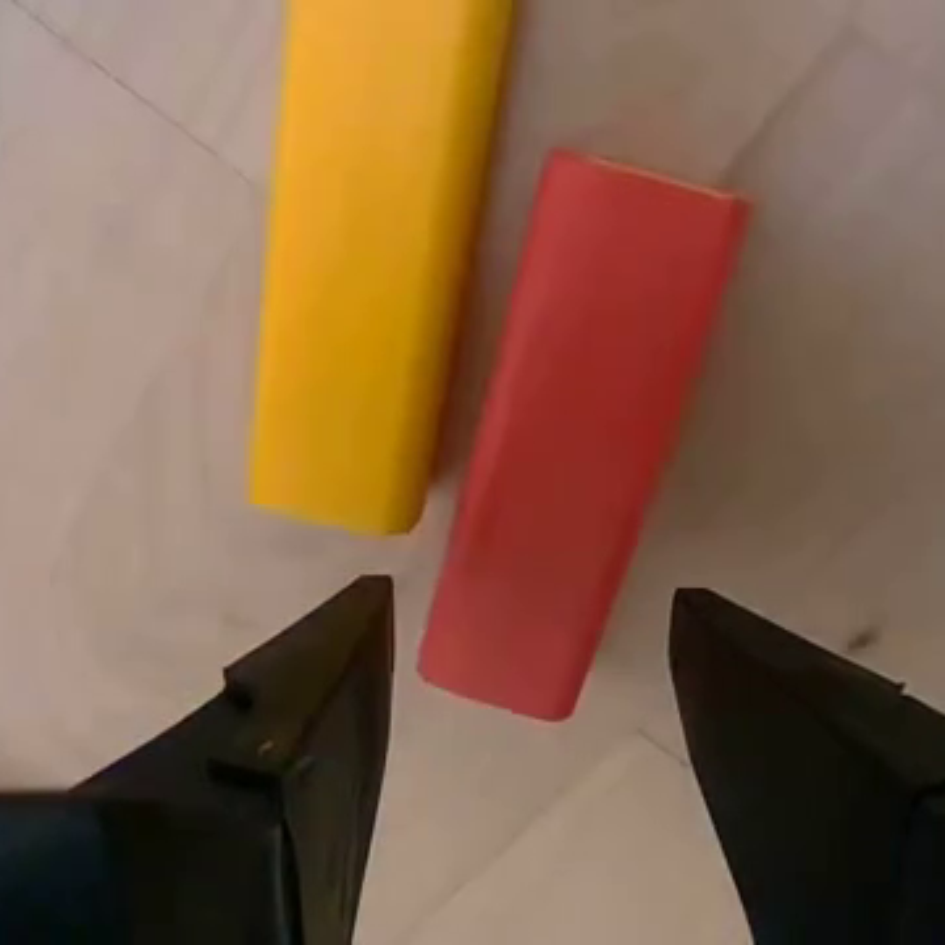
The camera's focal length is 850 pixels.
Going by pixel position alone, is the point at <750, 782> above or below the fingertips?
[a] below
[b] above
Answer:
a
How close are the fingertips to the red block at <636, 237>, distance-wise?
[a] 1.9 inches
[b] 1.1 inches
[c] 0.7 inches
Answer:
a
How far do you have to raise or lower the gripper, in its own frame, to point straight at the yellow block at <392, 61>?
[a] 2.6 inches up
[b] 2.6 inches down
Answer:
a
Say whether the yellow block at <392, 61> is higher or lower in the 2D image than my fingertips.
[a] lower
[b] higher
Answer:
b
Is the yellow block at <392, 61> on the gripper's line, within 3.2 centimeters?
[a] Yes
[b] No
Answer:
b
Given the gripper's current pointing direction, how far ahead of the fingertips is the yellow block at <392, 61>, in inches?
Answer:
0.2 inches.
